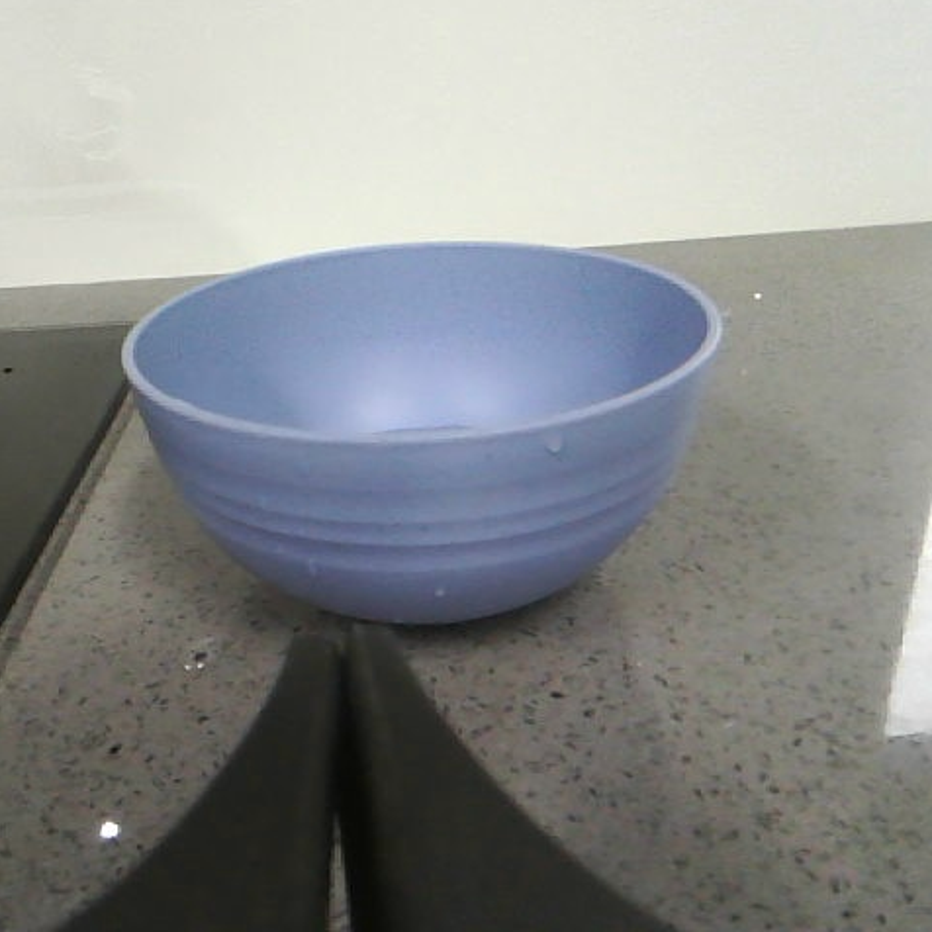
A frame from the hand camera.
my fingertips and the blue bowl near 416,363: how far apart? Answer: About 22.4 centimetres.
